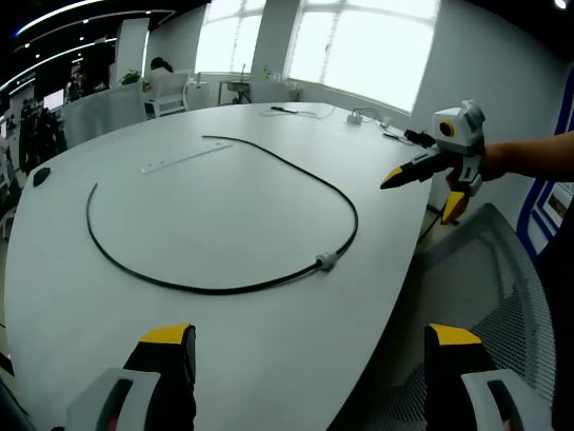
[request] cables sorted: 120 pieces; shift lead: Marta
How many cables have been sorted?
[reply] 120 pieces have been sorted.
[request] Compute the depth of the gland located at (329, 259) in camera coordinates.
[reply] ~12.1 in
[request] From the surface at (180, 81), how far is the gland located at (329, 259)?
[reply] ~125.2 in
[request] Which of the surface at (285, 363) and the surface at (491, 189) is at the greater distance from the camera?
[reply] The surface at (491, 189)
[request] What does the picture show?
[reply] A wide-angle view from a gripper shows a black cable lying in a curve on a white table in an office-like room, with another gripper held out at the right.
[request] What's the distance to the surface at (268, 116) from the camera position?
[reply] ~43.1 in
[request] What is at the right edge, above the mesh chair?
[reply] A hand-held gripper with yellow tips
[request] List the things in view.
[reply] A white table, a black cable with a grey fitting, a ruler-like strip, yellow-tipped grippers, chairs and windows are in view.
